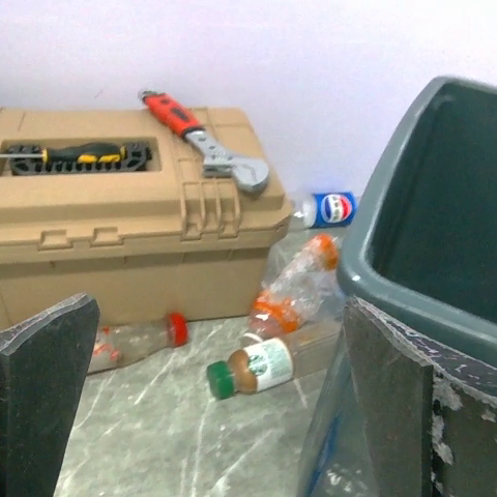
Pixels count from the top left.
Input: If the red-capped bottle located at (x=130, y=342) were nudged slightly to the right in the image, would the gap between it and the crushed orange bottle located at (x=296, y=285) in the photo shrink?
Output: yes
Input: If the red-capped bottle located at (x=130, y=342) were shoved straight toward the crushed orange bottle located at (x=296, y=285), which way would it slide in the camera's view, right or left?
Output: right
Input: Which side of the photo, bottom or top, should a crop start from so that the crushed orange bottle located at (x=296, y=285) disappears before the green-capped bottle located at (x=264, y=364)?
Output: top
